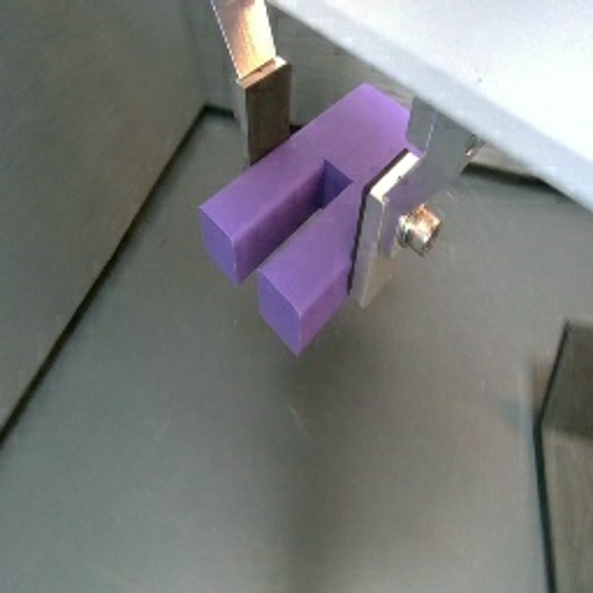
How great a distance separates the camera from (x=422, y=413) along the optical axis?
0.603ft

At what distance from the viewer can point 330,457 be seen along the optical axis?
0.570 feet

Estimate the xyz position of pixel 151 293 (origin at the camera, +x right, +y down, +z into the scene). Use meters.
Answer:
(-0.084, -0.003, 0.221)

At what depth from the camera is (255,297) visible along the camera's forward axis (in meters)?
0.22

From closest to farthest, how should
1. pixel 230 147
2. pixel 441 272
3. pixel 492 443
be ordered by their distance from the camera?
pixel 492 443 → pixel 441 272 → pixel 230 147

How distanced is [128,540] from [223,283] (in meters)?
0.11

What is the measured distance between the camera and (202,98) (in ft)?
0.99

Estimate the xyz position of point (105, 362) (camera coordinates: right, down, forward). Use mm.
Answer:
(-101, 26, 198)

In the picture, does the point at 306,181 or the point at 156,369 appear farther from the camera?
the point at 156,369

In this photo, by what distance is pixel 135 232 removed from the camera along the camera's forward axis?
0.803 ft

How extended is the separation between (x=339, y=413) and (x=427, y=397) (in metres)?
0.05

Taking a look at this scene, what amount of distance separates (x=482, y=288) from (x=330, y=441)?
122 millimetres

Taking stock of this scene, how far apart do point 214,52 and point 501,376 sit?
277mm

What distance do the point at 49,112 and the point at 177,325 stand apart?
12.0cm

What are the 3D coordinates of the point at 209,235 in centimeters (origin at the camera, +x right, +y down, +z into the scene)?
(-3.3, -2.0, 15.1)

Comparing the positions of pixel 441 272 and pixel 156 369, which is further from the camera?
pixel 441 272

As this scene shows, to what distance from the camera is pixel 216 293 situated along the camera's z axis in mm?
221

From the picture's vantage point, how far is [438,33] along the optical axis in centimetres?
6.5

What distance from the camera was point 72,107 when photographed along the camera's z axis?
220mm

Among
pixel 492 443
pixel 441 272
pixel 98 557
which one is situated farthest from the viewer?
pixel 441 272

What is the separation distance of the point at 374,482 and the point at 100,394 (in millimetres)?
143

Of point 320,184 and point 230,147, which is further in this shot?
point 230,147

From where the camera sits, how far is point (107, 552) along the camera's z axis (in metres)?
0.15
